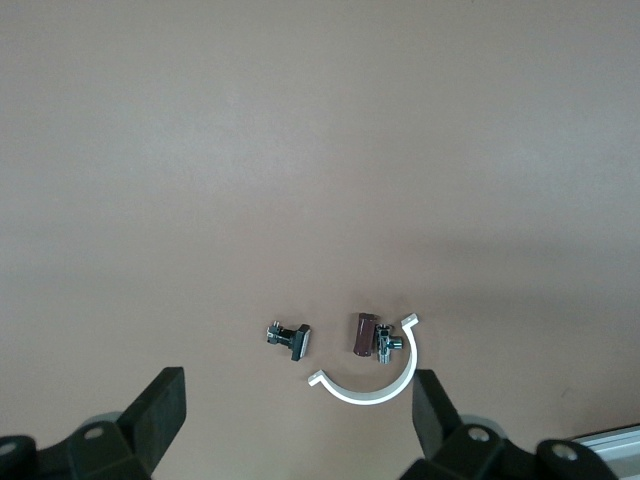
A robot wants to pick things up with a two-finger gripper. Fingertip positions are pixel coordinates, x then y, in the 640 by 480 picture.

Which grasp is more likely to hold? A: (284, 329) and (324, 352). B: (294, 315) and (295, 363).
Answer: B

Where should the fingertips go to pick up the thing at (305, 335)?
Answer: [[289, 322], [289, 359]]

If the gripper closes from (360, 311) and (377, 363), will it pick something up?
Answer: Yes

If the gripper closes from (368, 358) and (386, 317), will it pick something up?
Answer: Yes

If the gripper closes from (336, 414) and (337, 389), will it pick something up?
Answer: No

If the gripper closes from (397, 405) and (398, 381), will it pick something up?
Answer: No

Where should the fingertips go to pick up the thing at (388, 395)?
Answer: [[357, 382], [358, 407]]

